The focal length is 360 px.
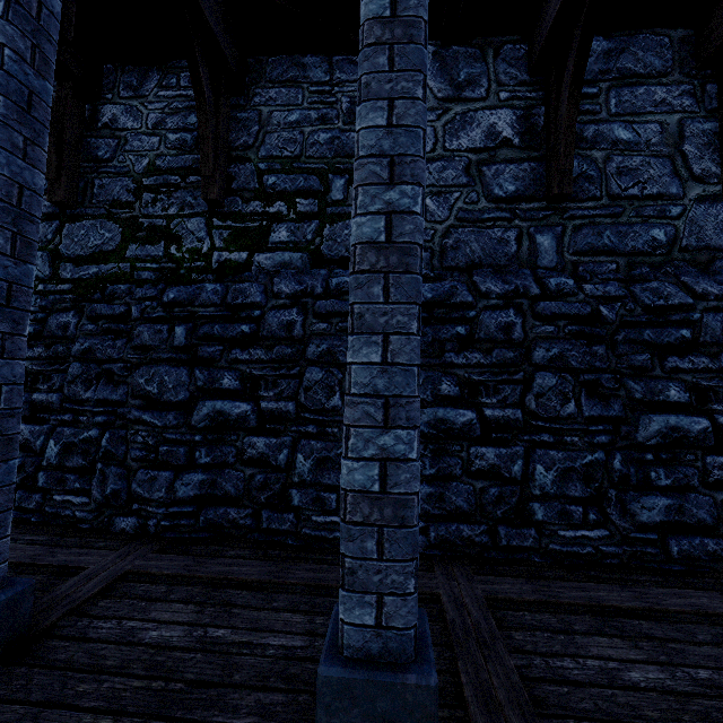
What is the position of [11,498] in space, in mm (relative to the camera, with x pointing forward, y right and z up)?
(2221, -2148, -843)

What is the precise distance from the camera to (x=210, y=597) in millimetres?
2803

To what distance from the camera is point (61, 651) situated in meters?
2.20

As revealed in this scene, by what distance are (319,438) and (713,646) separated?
3.30 metres

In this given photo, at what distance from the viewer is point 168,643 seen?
2295mm

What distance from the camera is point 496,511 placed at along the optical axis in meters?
3.53

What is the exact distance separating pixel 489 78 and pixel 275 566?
5.88 meters

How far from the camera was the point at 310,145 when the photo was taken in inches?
182

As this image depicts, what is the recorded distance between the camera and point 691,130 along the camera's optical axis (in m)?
4.15

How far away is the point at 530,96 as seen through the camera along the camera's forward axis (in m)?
4.33

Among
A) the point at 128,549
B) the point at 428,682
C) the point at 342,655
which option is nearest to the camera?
the point at 428,682

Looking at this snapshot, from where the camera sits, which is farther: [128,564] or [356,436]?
[128,564]

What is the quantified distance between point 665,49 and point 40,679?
7940 mm

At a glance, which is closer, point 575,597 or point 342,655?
point 342,655

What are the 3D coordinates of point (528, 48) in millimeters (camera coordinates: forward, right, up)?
(4375, 2017, 3794)

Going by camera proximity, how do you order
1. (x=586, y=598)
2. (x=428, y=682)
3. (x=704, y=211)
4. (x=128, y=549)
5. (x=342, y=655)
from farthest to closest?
(x=704, y=211) > (x=128, y=549) > (x=586, y=598) > (x=342, y=655) > (x=428, y=682)

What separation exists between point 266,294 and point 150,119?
3023mm

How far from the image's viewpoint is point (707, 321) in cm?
364

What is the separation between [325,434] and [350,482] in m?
2.09

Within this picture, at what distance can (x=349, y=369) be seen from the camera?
181 centimetres

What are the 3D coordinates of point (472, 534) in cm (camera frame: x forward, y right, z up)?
(350, 108, -168)

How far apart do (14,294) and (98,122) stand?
4.16 meters

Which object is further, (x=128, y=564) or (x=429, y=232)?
(x=429, y=232)
